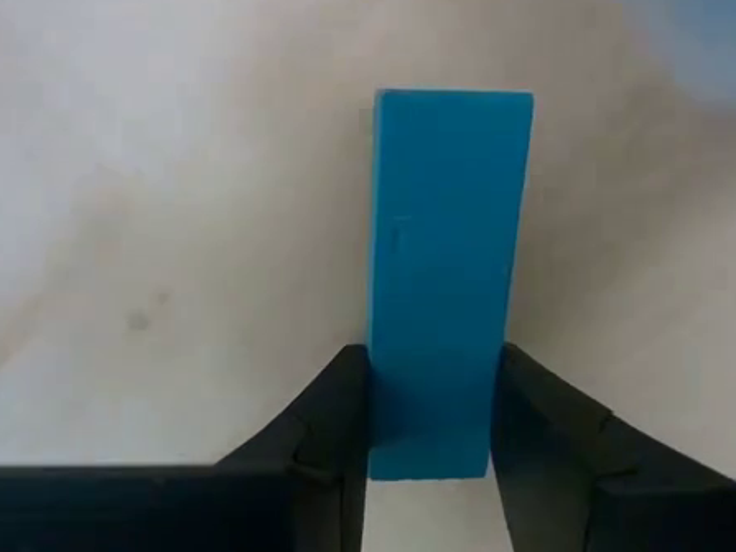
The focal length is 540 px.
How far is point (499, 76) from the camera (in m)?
0.102
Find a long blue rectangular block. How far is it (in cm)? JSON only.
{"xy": [451, 134], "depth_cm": 8.1}
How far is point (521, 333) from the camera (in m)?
0.119
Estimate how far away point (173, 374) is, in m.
0.113
